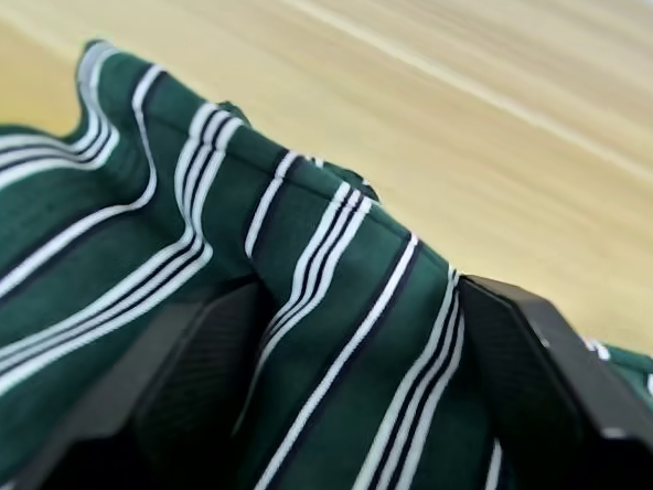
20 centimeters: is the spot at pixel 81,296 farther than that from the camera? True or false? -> False.
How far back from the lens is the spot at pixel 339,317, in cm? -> 8.4 centimeters.
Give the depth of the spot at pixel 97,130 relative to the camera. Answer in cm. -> 10.0 centimeters.
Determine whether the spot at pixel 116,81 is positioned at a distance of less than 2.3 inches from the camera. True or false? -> False.
